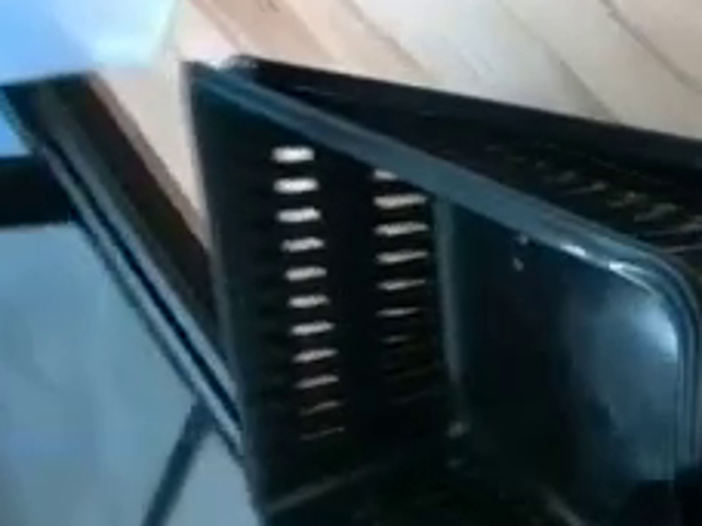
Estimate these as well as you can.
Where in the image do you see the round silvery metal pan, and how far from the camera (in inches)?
No round silvery metal pan in view, so I can't say.
